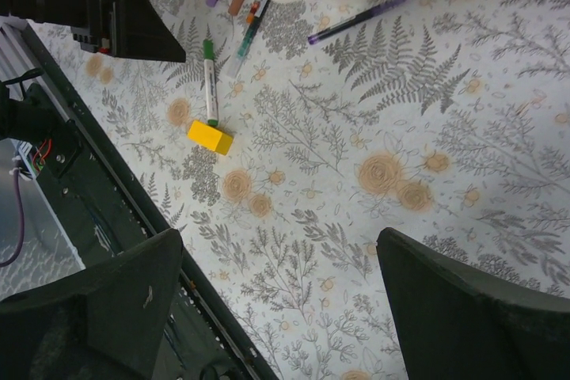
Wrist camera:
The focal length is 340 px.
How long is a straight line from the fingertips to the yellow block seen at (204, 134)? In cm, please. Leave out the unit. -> 30.4
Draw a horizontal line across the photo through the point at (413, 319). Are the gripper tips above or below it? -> Above
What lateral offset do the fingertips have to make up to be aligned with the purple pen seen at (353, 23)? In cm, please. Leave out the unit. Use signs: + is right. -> 8.2
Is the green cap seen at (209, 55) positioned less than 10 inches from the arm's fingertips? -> No
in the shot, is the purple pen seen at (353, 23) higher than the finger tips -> Yes
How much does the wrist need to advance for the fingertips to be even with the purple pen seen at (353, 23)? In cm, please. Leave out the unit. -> 31.3
